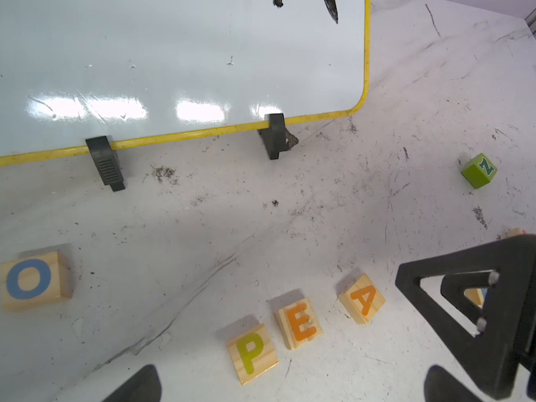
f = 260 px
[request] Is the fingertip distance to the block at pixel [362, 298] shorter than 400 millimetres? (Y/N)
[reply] Y.
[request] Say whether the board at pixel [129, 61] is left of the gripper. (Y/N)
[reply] Y.
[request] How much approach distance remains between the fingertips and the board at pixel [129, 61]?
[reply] 157 millimetres.
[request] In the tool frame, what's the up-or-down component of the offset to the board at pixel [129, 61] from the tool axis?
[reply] Up: 105 millimetres.
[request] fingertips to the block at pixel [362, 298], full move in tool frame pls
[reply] Right: 58 millimetres, then down: 65 millimetres, then forward: 120 millimetres.
